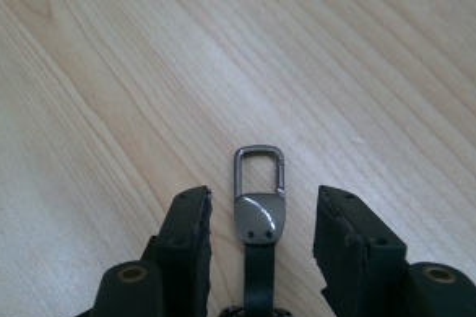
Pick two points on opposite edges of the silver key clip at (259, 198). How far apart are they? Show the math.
Real size: about 4.3 cm
Endpoints: (259, 145), (259, 244)
Apparent size = 244 - 145 = 99 px
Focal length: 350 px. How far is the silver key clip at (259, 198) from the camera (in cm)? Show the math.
Depth = focal length * real size / apparent size = 350 * 4.3 / 99 = 15.2 cm
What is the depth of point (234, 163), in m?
0.153
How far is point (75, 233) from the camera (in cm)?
15.5
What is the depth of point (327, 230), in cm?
9.3
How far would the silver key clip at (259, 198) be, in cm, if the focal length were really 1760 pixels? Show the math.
Depth = focal length * real size / apparent size = 1760 * 4.3 / 99 = 76.4 cm
